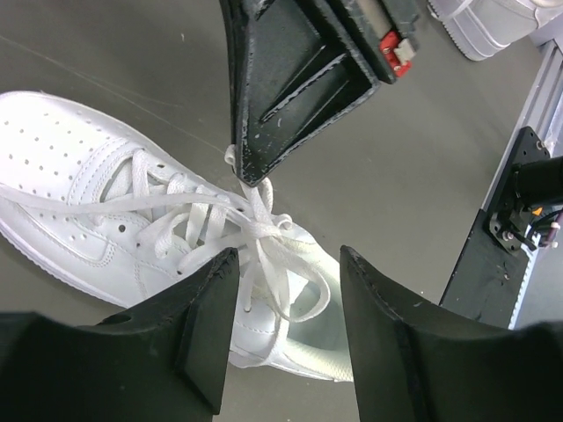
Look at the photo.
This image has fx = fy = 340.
Relative to the white sneaker @ [100, 207], is the shoe @ [481, 26] on the left or the right in the image?
right
Starting at the white sneaker @ [100, 207] in the picture, would you move down or up to reach the shoe @ [481, 26]?
up
What depth direction, closer to the camera or farther from it, takes the white sneaker @ [100, 207] to the shoe @ [481, 26]?
farther
